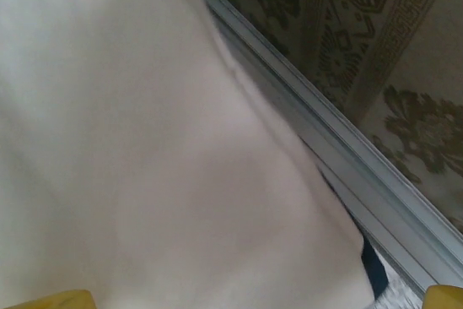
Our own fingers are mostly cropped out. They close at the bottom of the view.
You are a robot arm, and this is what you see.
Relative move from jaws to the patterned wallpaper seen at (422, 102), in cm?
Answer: right: 8.4 centimeters / up: 3.6 centimeters / forward: 9.5 centimeters
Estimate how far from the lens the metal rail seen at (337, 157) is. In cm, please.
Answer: roughly 24.7 centimeters
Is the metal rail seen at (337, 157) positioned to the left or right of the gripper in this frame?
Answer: right
